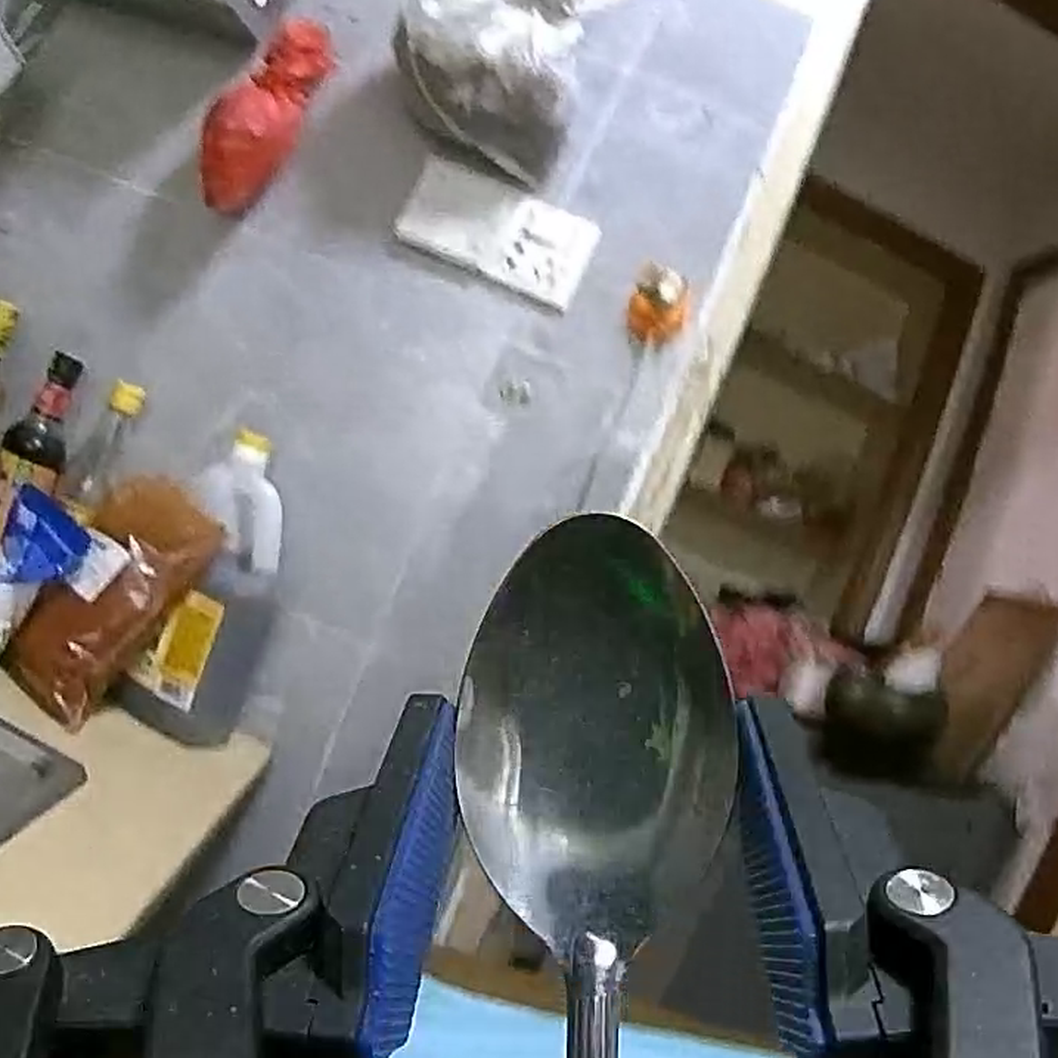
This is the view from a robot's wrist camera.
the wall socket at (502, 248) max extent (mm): 178
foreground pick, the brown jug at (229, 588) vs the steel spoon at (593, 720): steel spoon
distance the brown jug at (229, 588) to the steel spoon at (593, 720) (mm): 627
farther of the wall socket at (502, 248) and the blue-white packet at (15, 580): wall socket
